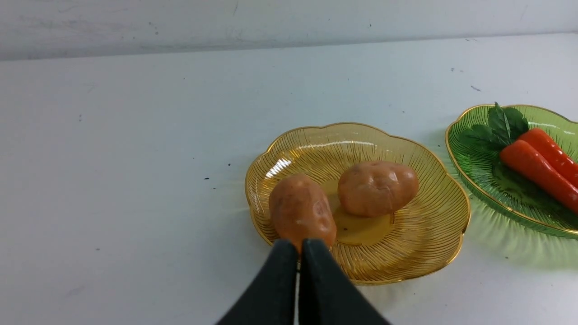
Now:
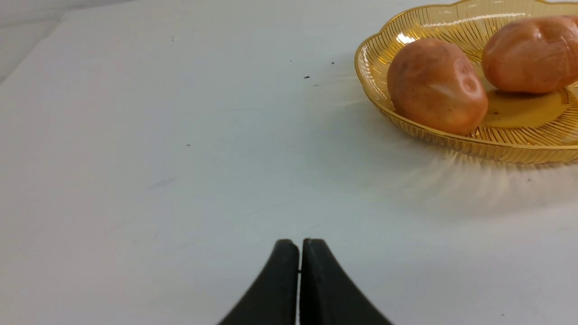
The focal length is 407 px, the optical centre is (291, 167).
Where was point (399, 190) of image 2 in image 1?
hidden
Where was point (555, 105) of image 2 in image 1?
[385, 224]
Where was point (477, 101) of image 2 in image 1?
[327, 235]
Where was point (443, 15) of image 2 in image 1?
[316, 138]
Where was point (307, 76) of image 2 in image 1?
[206, 178]
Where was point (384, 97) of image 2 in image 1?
[266, 217]
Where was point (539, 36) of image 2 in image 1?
[372, 183]
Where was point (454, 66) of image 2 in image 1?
[313, 208]
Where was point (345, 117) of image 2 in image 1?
[236, 224]
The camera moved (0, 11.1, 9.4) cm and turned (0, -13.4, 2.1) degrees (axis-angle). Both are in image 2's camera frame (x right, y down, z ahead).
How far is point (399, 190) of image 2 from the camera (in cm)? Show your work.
Same point in image 1: hidden, so can't triangulate
Depth by eye: about 29.1 cm
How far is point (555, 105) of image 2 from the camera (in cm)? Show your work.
Same point in image 1: (385, 224)
Lens distortion: small
With the camera's turn undone = (385, 224) rotated by (0, 13.4, -2.1) degrees = (495, 223)
Parallax in y = 223 - 105 = 118 px
Pixels from centre = 223 - 167 = 56 px
Depth = (focal length * move down - pixels from centre * move ahead) / parallax = (407 * 11.1 - 56 * 9.4) / 118 = (4517.7 - 526.4) / 118 = 3991.3 / 118 = 33.8 cm
